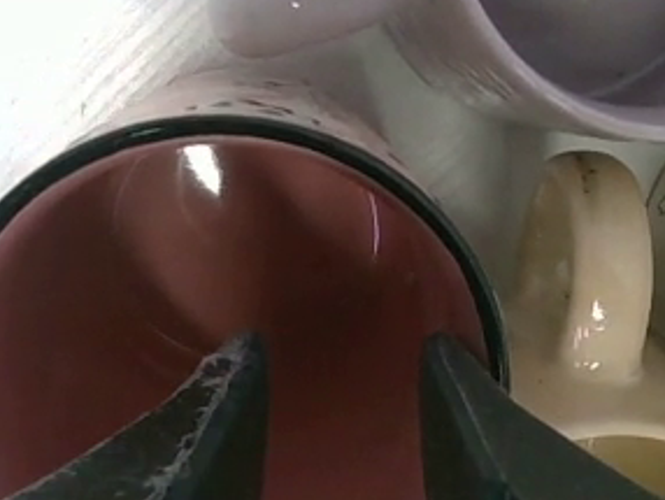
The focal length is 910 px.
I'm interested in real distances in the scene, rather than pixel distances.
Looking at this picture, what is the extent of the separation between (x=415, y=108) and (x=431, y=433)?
0.13 metres

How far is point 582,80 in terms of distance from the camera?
0.793 feet

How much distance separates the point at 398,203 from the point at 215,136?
0.03 meters

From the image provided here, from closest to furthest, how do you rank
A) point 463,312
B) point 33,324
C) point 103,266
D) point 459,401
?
point 459,401
point 463,312
point 33,324
point 103,266

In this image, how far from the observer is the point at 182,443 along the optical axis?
9.6 cm

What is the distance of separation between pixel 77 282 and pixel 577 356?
10.7cm

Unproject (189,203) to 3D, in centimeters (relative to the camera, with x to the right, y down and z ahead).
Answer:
(-3.7, -1.2, 23.9)

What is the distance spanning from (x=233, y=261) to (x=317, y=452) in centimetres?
8.1

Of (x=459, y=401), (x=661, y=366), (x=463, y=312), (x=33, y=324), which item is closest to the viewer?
(x=459, y=401)

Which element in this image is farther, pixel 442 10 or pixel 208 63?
pixel 208 63

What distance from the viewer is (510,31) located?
0.24m

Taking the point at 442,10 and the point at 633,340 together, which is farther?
the point at 633,340

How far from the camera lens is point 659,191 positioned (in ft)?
0.82

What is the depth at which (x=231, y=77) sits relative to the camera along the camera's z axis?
206 mm

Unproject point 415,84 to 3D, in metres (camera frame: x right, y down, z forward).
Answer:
(0.022, -0.044, 0.242)

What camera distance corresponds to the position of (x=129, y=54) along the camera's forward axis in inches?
9.25

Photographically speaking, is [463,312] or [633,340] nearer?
[463,312]

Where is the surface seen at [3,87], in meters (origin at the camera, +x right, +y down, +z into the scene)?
(-0.085, -0.042, 0.235)

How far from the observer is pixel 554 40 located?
0.786 feet

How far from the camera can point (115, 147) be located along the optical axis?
125 mm

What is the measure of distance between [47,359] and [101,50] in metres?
0.10

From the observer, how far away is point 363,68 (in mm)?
240

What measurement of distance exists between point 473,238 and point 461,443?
160mm
